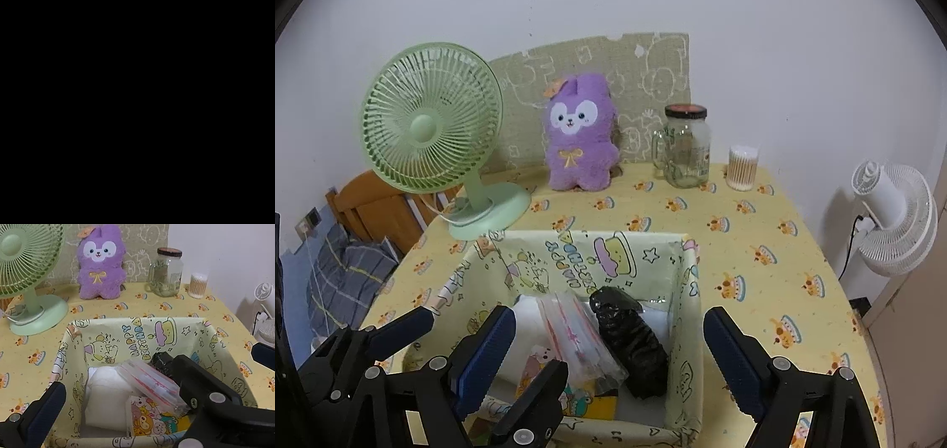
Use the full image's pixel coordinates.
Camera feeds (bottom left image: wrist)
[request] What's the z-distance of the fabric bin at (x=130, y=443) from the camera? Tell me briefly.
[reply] The depth is 0.096 m.
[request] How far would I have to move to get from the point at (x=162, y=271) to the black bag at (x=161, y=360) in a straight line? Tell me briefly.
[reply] About 0.309 m apart.
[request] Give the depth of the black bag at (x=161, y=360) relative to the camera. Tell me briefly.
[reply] I'd estimate 0.209 m.
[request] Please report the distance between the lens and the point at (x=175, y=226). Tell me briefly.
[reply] Roughly 0.440 m.
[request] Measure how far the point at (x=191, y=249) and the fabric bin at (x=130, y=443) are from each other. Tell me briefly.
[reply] Best guess: 0.590 m.
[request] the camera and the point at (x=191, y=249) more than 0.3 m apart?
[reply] Yes
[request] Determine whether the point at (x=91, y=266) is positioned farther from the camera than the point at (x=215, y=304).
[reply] No
